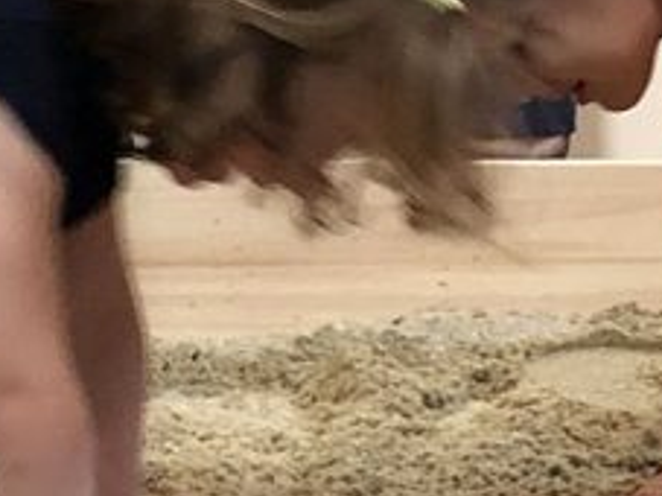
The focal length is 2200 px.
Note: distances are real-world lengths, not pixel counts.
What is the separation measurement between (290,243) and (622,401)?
0.37m

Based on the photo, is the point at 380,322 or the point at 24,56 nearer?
the point at 24,56

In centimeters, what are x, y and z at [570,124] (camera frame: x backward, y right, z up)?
(-244, 27, 14)

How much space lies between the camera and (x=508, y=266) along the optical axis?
182 cm

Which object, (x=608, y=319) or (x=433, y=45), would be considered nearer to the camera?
(x=433, y=45)

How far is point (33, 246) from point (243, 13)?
0.50 feet

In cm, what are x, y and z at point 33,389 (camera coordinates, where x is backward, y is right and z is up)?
(-103, -14, -7)

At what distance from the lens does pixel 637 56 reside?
119 centimetres

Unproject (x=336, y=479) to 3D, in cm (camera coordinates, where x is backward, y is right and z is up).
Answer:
(-143, 0, -15)

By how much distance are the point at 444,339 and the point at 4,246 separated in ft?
2.32

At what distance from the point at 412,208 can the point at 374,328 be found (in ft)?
2.27

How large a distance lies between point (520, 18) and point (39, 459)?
0.33 metres

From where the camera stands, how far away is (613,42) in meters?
1.18

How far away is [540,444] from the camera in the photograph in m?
1.49

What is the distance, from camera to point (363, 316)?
71.1 inches

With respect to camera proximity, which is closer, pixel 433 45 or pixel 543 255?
pixel 433 45

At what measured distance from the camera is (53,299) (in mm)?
1042

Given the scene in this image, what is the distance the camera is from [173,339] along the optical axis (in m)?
1.76

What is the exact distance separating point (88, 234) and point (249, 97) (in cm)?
22

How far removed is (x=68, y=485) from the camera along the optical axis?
1.04 metres

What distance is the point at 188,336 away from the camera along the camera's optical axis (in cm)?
178
